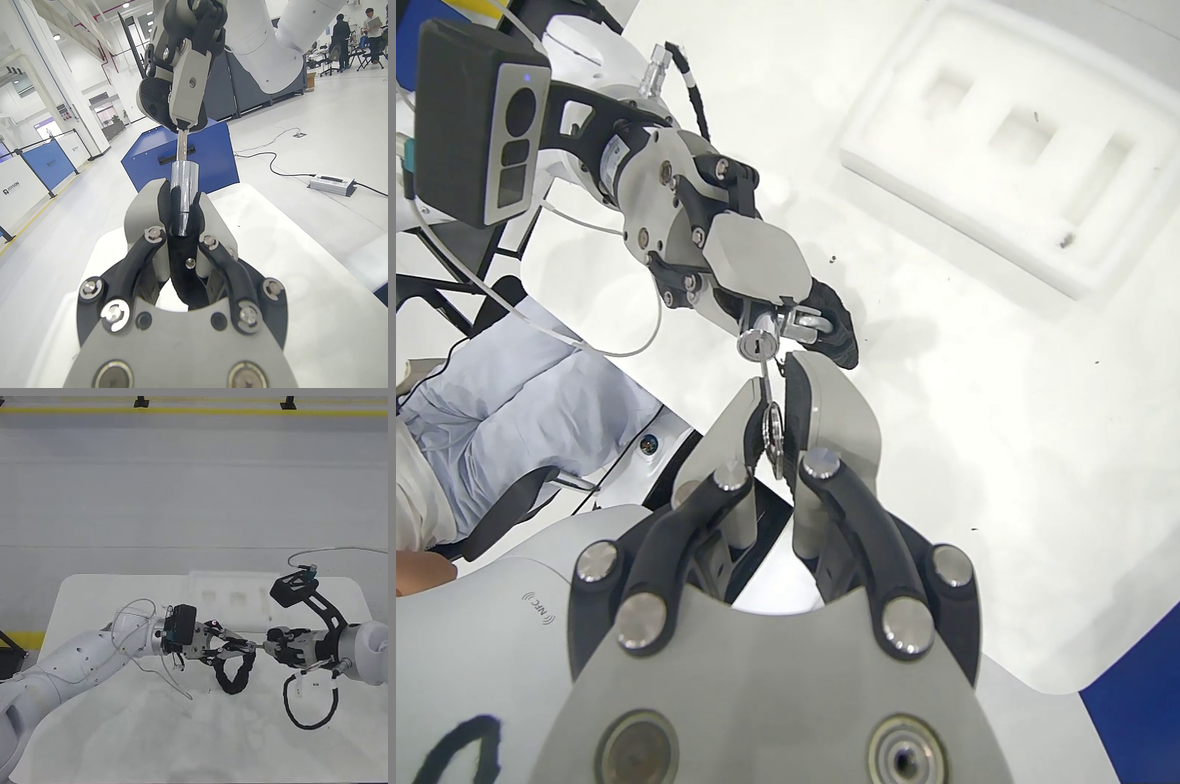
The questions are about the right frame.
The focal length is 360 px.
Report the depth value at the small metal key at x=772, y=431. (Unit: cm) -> 11.9
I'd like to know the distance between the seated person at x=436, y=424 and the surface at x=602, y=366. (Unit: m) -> 0.354
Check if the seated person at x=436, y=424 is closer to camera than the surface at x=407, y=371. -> Yes.
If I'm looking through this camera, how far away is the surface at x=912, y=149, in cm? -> 35.4
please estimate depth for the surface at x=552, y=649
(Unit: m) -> 0.306
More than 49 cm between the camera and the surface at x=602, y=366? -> Yes.
